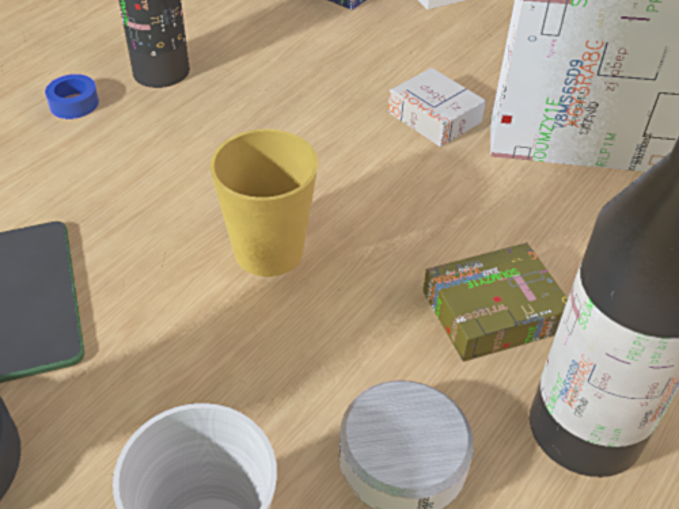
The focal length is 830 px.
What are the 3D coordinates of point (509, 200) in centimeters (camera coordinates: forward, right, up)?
(73.3, 14.8, 4.8)

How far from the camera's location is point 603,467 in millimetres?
546

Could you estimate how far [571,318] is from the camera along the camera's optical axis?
48.8 centimetres

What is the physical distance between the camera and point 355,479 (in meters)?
0.523

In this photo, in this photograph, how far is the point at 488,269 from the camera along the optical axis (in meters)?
0.639

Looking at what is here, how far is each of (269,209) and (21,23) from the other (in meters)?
0.498

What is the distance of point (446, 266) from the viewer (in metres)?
0.640

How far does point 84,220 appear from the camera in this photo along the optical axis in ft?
2.308

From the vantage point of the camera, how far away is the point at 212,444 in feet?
1.630

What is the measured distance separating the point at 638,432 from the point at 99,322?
15.23 inches

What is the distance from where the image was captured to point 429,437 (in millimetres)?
531

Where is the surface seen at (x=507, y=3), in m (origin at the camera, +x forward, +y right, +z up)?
(0.956, 0.191, 0.287)

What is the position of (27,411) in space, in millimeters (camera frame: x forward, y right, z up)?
(574, -220, -111)

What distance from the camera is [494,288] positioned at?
2.054 ft
